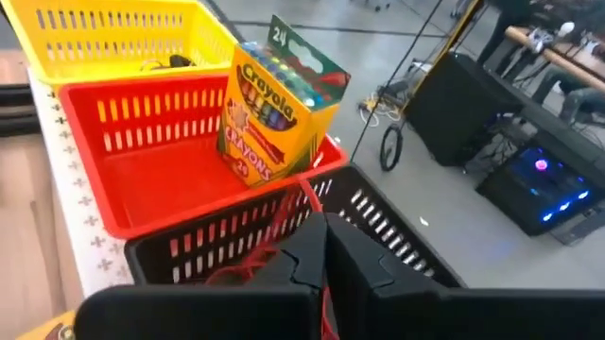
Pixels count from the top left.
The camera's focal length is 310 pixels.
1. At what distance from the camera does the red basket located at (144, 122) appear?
Approx. 222 millimeters.
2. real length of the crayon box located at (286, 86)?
Approx. 109 millimeters.
